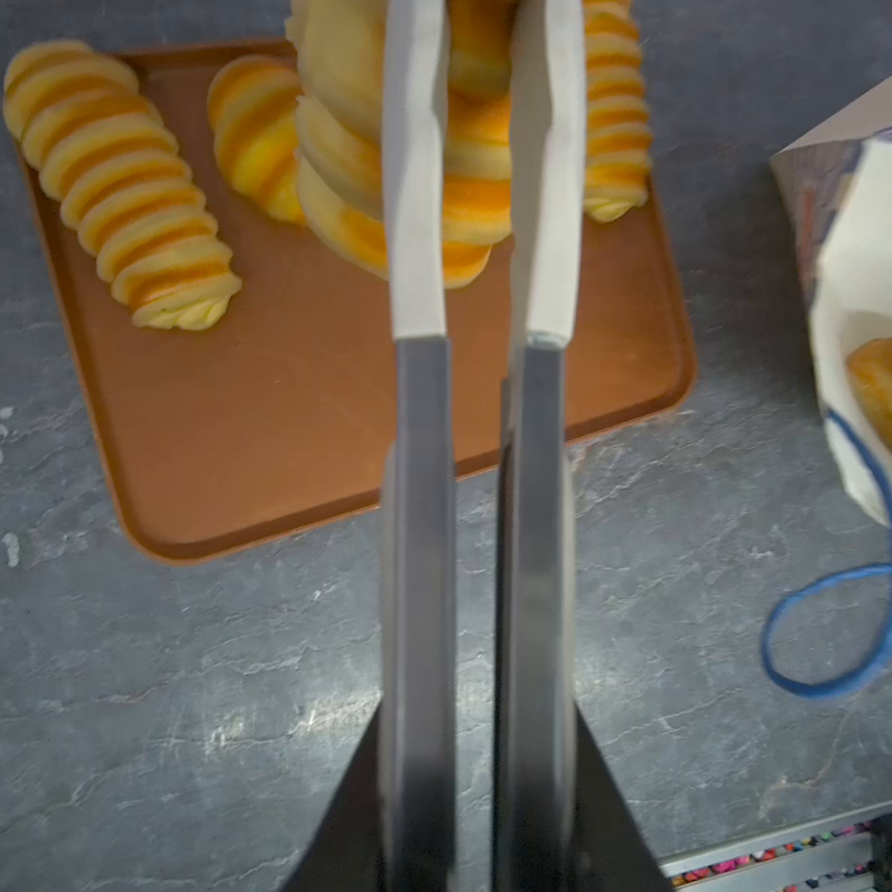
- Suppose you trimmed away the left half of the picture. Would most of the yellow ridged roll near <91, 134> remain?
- No
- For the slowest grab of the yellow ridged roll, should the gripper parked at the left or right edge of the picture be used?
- Right
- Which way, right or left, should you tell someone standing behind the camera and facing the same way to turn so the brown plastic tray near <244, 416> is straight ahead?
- Left
